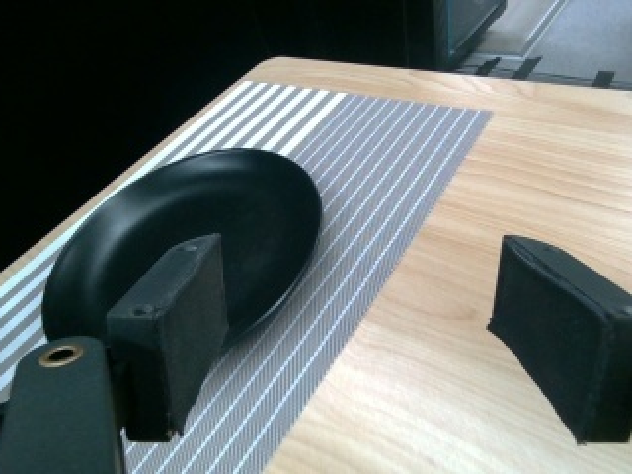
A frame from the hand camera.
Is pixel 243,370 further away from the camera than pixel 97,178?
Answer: No
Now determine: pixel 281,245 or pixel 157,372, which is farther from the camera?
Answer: Pixel 281,245
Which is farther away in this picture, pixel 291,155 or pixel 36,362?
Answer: Pixel 291,155
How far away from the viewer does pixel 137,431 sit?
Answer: 2.8 inches
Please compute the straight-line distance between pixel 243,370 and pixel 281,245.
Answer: 3.6 inches
